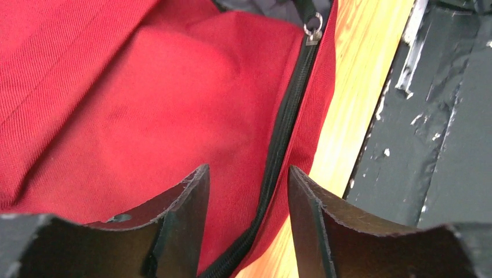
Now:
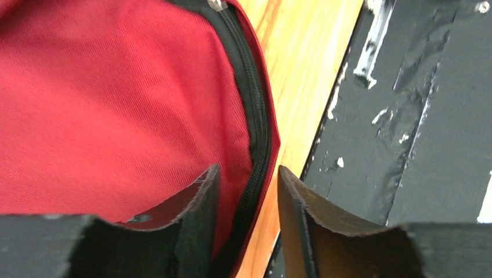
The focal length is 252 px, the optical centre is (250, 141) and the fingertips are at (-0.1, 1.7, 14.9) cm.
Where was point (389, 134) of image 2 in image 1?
[424, 133]
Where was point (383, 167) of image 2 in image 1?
[421, 157]
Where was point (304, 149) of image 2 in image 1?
[359, 140]
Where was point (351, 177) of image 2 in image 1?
[396, 164]
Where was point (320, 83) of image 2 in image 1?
[370, 93]
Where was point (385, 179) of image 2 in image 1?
[422, 166]
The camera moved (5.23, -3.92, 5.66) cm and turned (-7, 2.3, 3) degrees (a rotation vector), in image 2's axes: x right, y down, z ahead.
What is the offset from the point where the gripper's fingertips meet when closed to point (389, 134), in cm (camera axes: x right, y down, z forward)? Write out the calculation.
Same point in image 1: (424, 133)
Lens distortion: small
With the camera's turn undone = (424, 133) rotated by (7, -2.3, -3) degrees = (410, 94)
Shift in y = 94 - 134 = -40 px
Pixels from centre = 94 - 141 = -47 px
Depth = (focal length * move down - pixels from centre * move ahead) / shift = (252 * (-3.92) - (-47) * 5.66) / (-40) = (-987.84 - (-266.02)) / (-40) = -721.82 / (-40) = 18.0 cm
Right of the camera = (x - centre x) * depth / focal length = (389 - 250) * 18.0 / 252 = 9.9 cm
Down from the camera = (y - centre y) * depth / focal length = (134 - 141) * 18.0 / 252 = -0.5 cm
From the fingertips = (right, down, depth) - fingertips = (9.9, -0.5, 18.0) - (-0.1, 1.7, 14.9) = (10.0, -2.2, 3.1) cm
Between the fingers? no
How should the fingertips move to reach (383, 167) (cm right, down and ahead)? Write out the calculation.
Same point in image 1: (421, 157)
Lens distortion: small
With the camera's turn undone = (421, 157) rotated by (7, -2.3, -3) degrees = (407, 118)
Shift in y = 118 - 167 = -49 px
Pixels from centre = 118 - 141 = -23 px
Depth = (focal length * move down - pixels from centre * move ahead) / shift = (252 * (-3.92) - (-23) * 5.66) / (-49) = (-987.84 - (-130.18)) / (-49) = -857.66 / (-49) = 17.5 cm
Right of the camera ≈ 9.4 cm
Down from the camera ≈ 1.8 cm
From the fingertips = (right, down, depth) - fingertips = (9.4, 1.8, 17.5) - (-0.1, 1.7, 14.9) = (9.5, 0.1, 2.6) cm
Between the fingers? no
